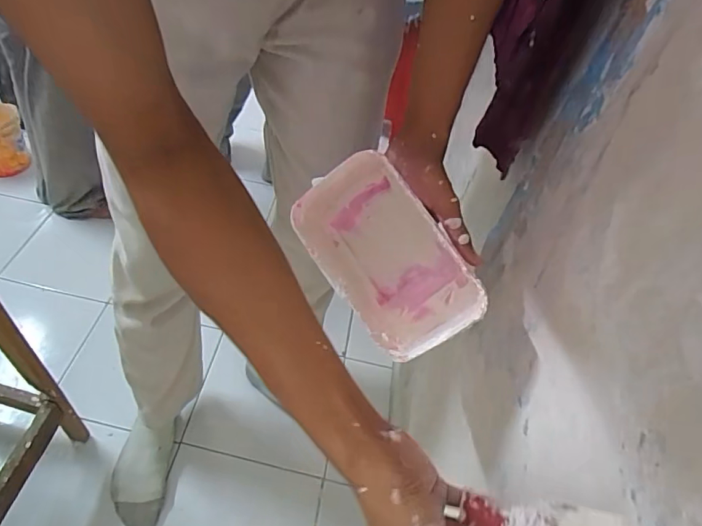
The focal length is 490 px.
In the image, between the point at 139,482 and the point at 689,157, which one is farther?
the point at 139,482

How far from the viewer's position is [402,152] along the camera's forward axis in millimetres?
509

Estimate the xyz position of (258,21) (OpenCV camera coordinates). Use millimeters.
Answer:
(-98, -243, 511)

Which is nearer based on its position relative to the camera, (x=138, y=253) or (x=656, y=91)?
(x=656, y=91)

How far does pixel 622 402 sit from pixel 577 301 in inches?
3.95

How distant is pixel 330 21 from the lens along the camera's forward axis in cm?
54.4

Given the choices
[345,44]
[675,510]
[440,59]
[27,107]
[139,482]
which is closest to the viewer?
[675,510]

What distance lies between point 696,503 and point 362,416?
186 mm

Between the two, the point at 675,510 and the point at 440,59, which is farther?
the point at 440,59

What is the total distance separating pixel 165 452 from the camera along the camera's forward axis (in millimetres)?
892

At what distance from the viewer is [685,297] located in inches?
11.75

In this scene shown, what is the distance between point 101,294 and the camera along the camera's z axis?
1471 millimetres

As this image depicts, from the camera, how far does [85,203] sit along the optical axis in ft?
4.373

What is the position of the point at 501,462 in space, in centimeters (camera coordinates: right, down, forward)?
(13.5, 18.7, 47.1)

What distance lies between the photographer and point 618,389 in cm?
33.4

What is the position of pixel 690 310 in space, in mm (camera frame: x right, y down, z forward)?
(178, 27, 291)

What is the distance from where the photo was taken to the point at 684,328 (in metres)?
0.291

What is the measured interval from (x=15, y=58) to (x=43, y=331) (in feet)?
2.284

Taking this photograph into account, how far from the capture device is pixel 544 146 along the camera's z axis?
589 mm

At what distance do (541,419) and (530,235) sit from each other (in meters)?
0.207

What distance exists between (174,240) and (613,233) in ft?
1.017

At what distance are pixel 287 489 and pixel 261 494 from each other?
5.2 cm

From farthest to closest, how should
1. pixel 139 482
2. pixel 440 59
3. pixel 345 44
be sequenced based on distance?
1. pixel 139 482
2. pixel 345 44
3. pixel 440 59
